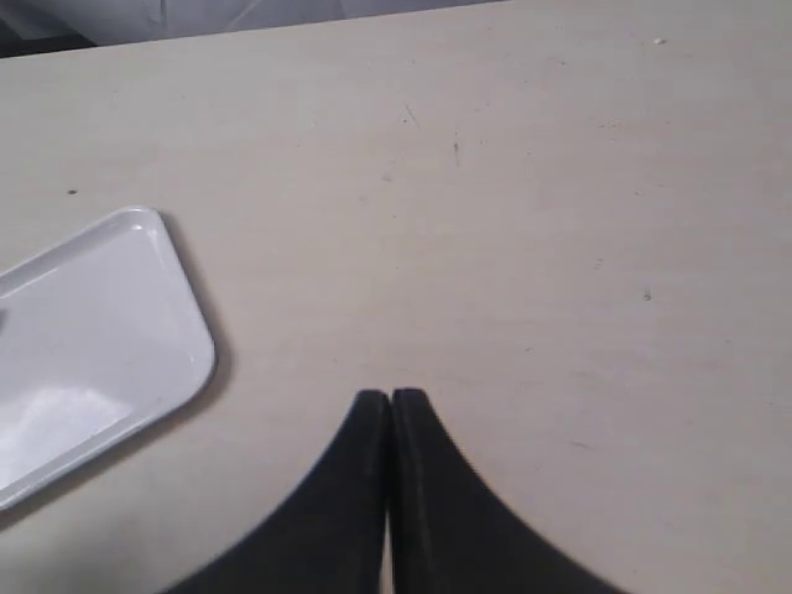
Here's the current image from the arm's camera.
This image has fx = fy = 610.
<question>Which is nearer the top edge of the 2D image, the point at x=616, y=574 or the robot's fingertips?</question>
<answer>the robot's fingertips</answer>
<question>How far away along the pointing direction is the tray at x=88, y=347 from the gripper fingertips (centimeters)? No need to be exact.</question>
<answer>about 30 cm</answer>
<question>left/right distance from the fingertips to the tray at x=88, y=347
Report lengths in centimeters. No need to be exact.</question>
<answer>22 cm left</answer>
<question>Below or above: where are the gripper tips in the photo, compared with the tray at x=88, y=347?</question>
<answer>below</answer>
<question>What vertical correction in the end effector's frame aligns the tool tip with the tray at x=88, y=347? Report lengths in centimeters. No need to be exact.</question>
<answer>14 cm down</answer>
